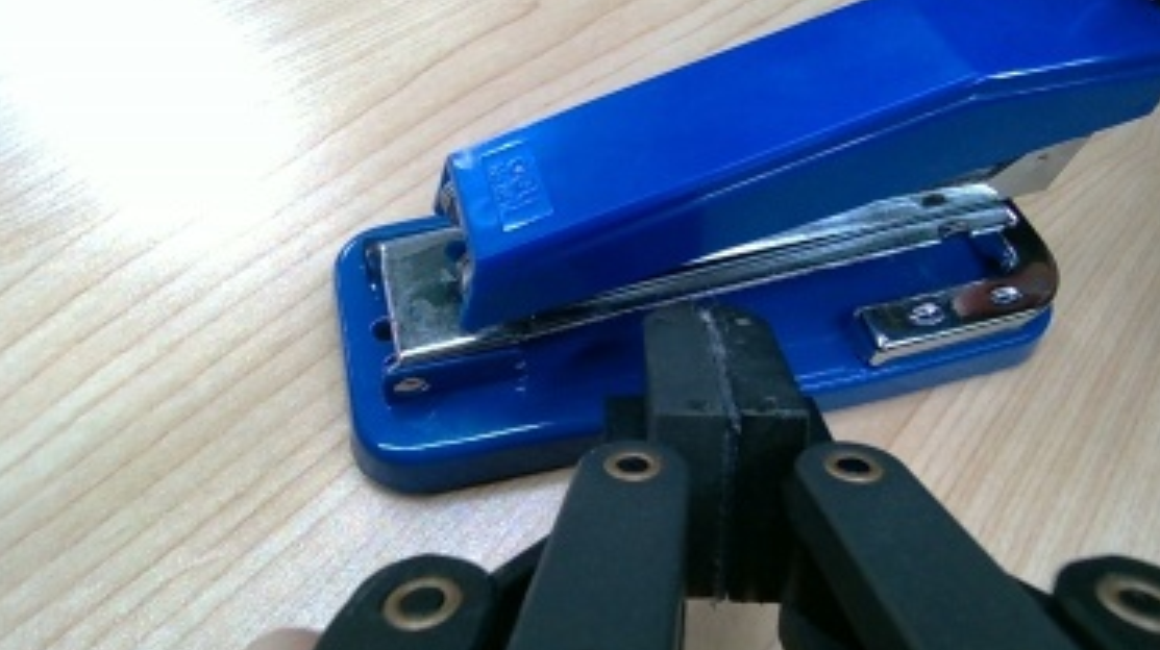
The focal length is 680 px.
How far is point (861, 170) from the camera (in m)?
0.09
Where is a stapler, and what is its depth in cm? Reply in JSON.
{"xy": [720, 210], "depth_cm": 9.2}
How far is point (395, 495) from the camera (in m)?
0.11
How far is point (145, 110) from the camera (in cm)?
14.7
